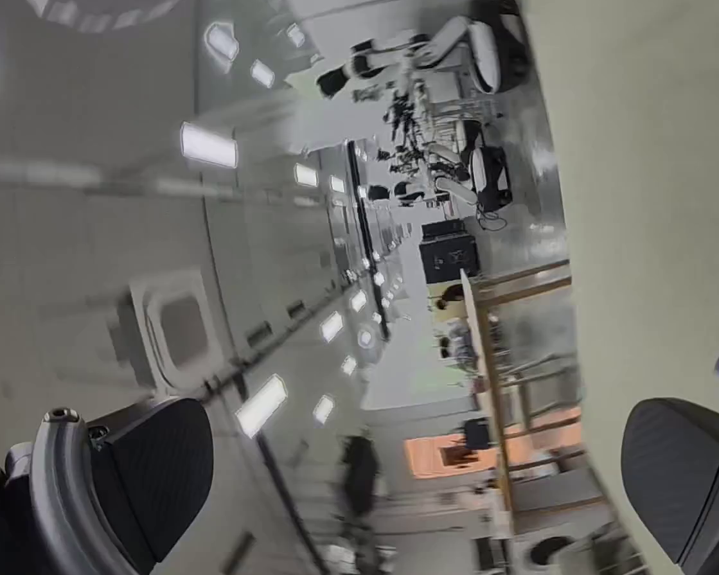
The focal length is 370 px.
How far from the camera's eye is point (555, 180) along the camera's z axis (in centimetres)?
219.0

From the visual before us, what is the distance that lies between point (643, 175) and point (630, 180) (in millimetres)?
54

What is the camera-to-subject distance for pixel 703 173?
1.068 feet

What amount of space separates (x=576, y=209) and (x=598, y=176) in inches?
9.26

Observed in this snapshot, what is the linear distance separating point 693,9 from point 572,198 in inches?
28.98

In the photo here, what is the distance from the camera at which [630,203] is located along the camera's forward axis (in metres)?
0.57

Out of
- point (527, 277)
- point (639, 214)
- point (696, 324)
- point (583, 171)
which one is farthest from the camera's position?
point (527, 277)

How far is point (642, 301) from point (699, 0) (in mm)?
617

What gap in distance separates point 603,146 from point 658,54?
0.30 meters

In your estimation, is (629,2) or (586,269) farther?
(586,269)

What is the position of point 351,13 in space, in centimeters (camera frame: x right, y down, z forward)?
(-17.4, -259.1, 283.7)

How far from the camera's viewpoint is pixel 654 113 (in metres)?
0.39

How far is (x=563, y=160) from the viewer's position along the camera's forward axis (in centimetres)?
86.3

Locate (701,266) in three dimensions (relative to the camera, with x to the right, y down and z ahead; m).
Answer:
(0.515, -0.007, 0.389)

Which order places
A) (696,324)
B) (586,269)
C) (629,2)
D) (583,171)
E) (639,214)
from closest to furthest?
(629,2), (696,324), (639,214), (583,171), (586,269)

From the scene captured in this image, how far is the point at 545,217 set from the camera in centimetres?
275.7

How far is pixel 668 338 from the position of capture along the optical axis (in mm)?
548

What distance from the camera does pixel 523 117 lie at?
2.36 m

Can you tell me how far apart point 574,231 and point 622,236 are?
333 mm

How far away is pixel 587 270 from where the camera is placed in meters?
0.94

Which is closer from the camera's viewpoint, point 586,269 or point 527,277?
point 586,269

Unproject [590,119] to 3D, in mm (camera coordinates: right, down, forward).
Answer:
(492, -349, 614)

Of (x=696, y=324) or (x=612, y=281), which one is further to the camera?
(x=612, y=281)
